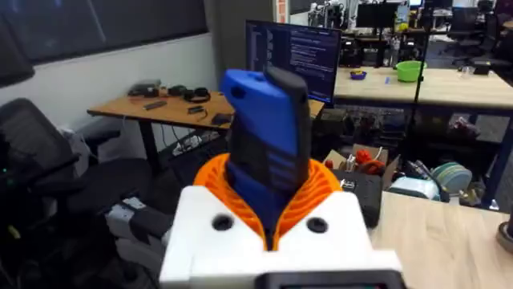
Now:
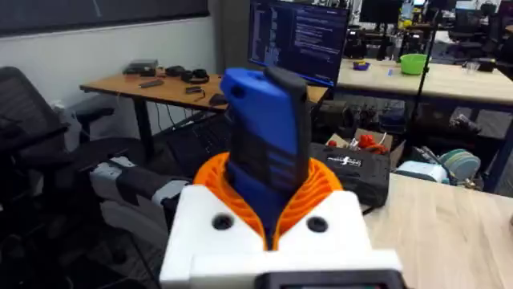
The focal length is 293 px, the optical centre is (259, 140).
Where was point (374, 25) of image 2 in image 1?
[371, 29]
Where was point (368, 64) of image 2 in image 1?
[365, 73]
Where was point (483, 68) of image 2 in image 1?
[479, 71]
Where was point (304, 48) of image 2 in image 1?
[300, 67]
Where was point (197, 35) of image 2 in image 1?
[197, 54]
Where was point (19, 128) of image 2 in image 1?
[34, 162]
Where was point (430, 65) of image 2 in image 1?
[426, 72]
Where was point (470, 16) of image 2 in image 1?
[467, 13]
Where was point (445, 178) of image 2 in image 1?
[436, 194]
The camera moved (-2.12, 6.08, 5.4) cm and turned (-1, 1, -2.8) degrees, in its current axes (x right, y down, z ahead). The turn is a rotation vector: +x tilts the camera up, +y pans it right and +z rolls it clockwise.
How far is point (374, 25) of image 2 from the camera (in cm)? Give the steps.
Same point in image 1: (371, 29)
Lens distortion: small
Corrected for the turn = (371, 29) rotated by (1, -1, 2.8) degrees = (371, 29)
Parallax in y = 29 − 25 = 4 px, too small to triangulate
Depth by eye ≈ 475.0 cm
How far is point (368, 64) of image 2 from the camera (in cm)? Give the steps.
Same point in image 1: (365, 73)
Lens distortion: small
Corrected for the turn = (365, 73) rotated by (1, -1, 2.8) degrees = (363, 73)
Parallax in y = 73 − 64 = 9 px, too small to triangulate
Depth by eye ≈ 236.4 cm
